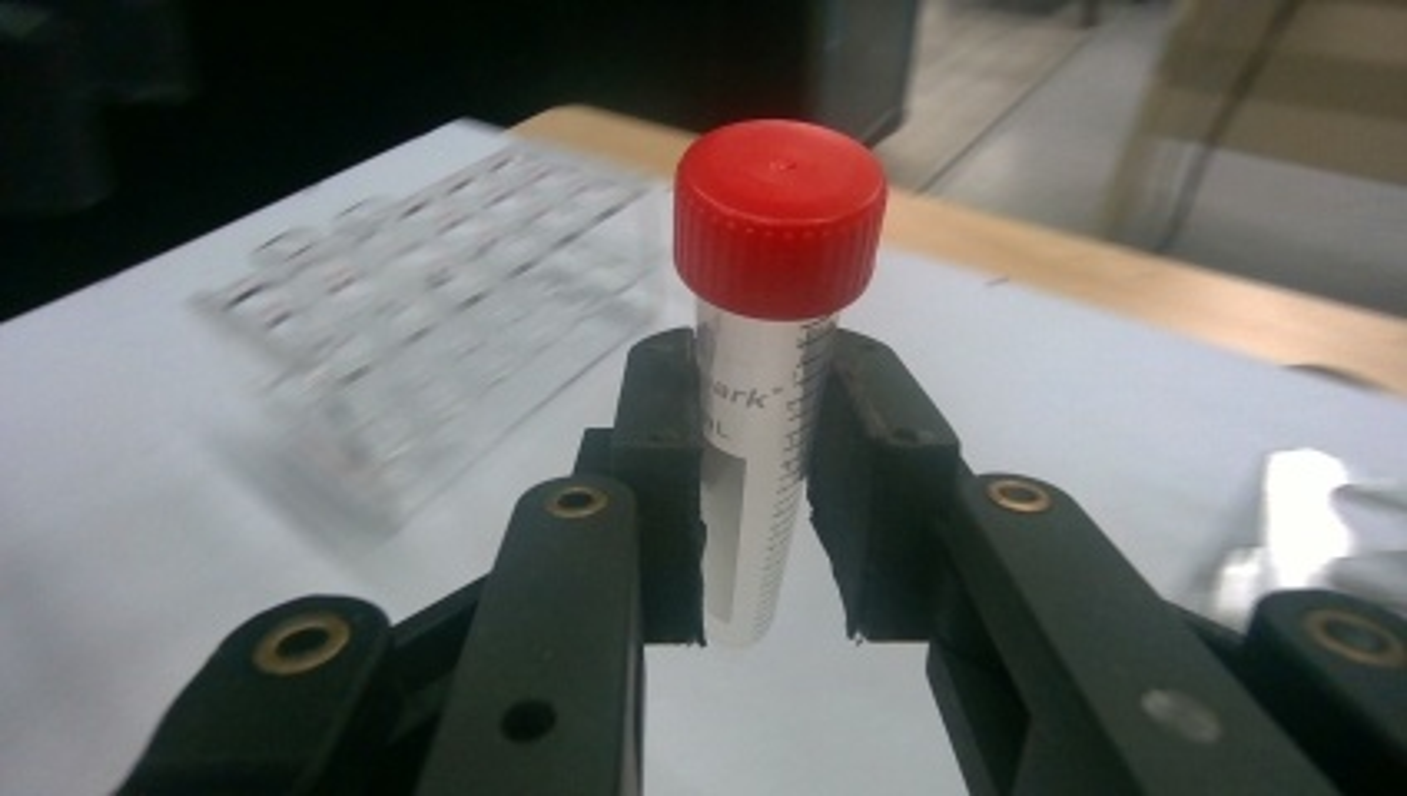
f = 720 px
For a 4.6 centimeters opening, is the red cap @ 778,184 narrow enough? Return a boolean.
True

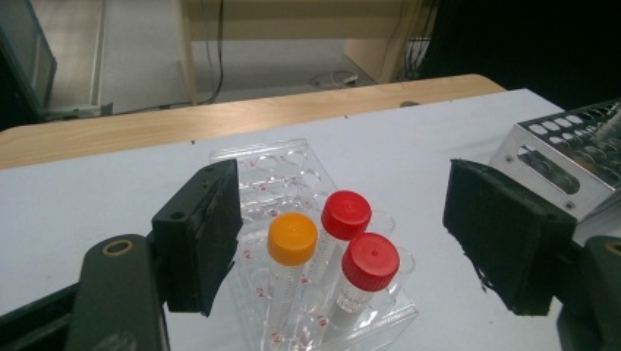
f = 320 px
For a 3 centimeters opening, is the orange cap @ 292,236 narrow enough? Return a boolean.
True

